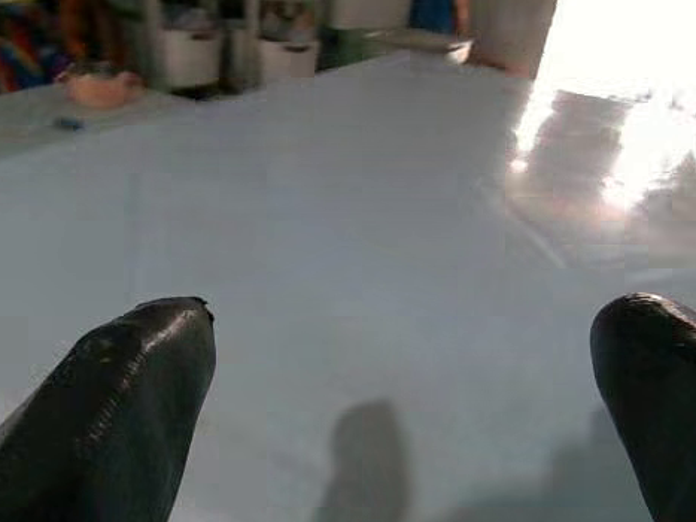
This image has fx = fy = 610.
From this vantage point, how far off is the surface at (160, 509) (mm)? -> roughly 78 mm
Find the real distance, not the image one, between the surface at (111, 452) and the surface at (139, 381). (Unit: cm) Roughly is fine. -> roughly 1 cm
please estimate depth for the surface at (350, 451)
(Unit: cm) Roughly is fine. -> roughly 20 cm
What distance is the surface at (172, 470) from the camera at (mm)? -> roughly 82 mm
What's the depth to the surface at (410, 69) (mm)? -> roughly 775 mm
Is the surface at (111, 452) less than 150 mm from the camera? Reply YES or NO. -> YES
